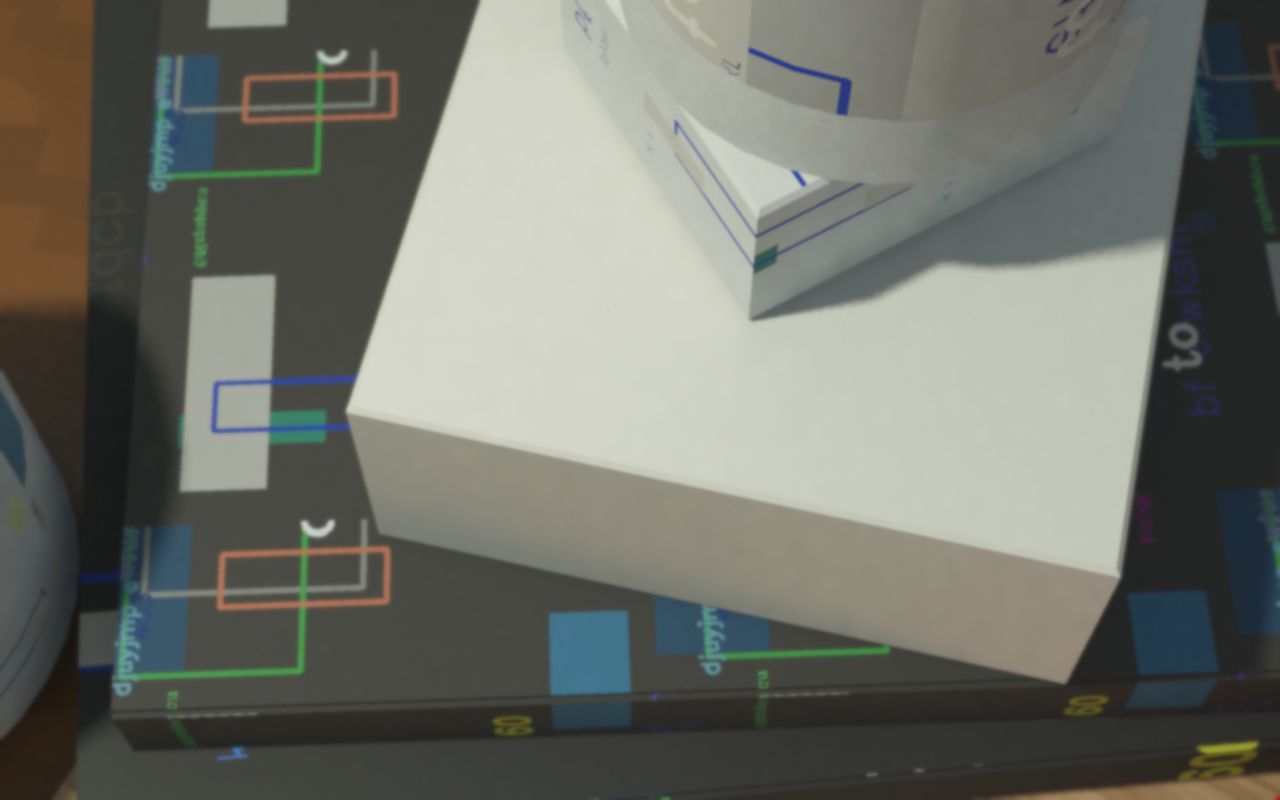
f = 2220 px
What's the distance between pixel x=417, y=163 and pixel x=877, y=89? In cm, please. roughly 12.4 cm
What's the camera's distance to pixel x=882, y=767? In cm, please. roughly 34.2 cm
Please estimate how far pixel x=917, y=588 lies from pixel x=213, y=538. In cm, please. roughly 10.9 cm
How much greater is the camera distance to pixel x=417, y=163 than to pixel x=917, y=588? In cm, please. roughly 6.0 cm
